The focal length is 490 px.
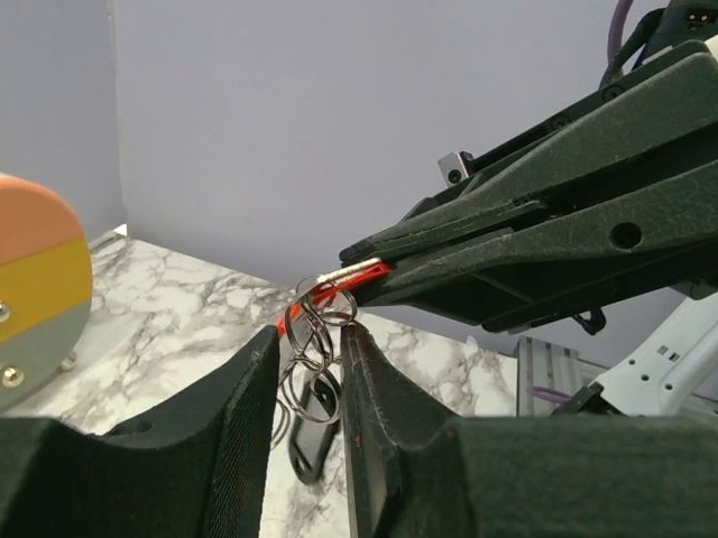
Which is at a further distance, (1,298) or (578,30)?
(578,30)

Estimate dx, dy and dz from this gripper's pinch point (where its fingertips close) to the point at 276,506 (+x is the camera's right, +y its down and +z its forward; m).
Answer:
(-0.064, 0.209, 0.312)

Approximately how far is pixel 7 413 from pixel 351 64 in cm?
60.1

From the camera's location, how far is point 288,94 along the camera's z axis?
0.723 metres

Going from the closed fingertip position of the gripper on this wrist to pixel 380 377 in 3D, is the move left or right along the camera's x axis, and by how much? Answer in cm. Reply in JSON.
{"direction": "right", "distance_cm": 2.0}

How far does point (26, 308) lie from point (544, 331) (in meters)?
0.708

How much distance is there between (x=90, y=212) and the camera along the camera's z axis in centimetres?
81.7

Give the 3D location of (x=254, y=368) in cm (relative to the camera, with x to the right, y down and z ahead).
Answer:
(-2.3, 2.1, 10.3)

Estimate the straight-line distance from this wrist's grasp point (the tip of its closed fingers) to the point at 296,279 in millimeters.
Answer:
715

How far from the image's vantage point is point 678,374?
0.429 meters

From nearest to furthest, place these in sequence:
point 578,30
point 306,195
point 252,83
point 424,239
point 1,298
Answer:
point 424,239, point 1,298, point 578,30, point 252,83, point 306,195

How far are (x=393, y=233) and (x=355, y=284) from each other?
0.018 meters

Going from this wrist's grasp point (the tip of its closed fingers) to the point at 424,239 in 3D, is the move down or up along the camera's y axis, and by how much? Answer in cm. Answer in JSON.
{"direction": "up", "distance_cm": 2.9}

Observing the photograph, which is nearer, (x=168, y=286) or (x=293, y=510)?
(x=293, y=510)

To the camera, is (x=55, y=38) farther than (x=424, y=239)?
Yes

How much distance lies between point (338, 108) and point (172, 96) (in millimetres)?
284

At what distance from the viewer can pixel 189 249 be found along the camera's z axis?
0.902 m

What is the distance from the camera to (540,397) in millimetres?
636

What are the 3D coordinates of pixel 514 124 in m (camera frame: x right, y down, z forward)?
(0.206, -0.192, 0.658)

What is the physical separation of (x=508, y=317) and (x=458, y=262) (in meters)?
0.061

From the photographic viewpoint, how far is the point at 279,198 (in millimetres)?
803

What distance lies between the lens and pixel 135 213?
90.2cm

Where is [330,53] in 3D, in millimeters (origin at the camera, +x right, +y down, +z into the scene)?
(-41, -303, 683)

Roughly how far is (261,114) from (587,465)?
778 millimetres

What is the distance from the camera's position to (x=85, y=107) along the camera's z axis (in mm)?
740

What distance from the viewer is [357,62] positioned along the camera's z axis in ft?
2.224

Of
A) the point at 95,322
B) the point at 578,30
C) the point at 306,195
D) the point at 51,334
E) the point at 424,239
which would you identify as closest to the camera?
the point at 424,239
